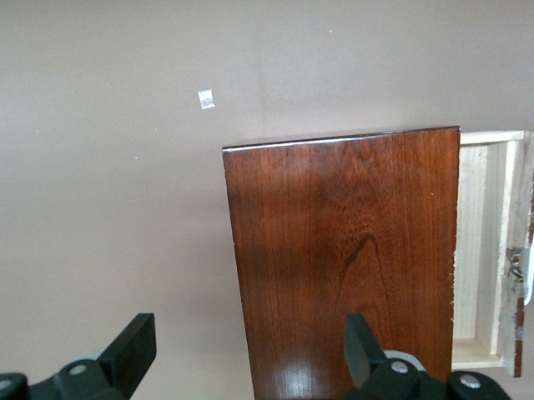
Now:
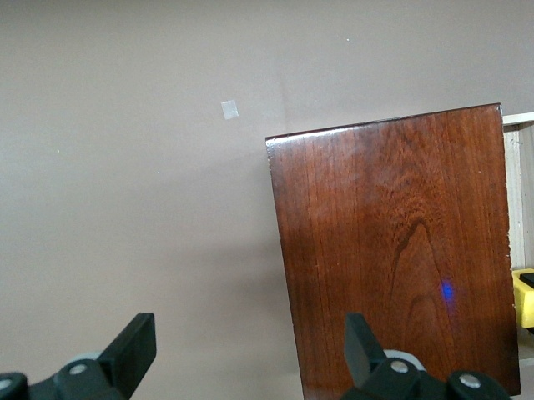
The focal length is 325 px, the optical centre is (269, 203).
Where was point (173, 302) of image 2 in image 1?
[150, 280]
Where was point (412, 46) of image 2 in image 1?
[398, 41]
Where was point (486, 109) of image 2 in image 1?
[445, 132]
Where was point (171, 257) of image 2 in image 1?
[148, 239]
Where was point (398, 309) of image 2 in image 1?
[343, 315]
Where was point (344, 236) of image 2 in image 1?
[294, 246]
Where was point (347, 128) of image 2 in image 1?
[303, 143]
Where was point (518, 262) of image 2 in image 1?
[472, 273]
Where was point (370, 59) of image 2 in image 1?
[352, 53]
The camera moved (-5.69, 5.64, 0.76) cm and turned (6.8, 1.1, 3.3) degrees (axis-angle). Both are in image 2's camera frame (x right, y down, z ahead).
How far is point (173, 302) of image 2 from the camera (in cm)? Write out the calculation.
In image 1: (150, 280)
Lens distortion: small
With the camera's turn undone = (150, 280) rotated by (-6.8, -1.1, -3.3) degrees = (144, 330)
Shift in x = 144 - 173 = -29 px
Pixels from centre = 144 - 269 = -125 px
Depth = (focal length * move right - pixels from centre * move ahead) / shift = (325 * (-5.69) - (-125) * 0.76) / (-29) = (-1849.25 - (-95)) / (-29) = -1754.25 / (-29) = 60.5 cm
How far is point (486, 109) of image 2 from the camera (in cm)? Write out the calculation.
In image 1: (445, 132)
Lens distortion: small
With the camera's turn undone = (445, 132) rotated by (-6.8, -1.1, -3.3) degrees = (430, 163)
Shift in x = 430 - 486 = -56 px
Pixels from centre = 430 - 269 = 161 px
Depth = (focal length * move right - pixels from centre * move ahead) / shift = (325 * (-5.69) - 161 * 0.76) / (-56) = (-1849.25 - 122.36) / (-56) = -1971.61 / (-56) = 35.2 cm
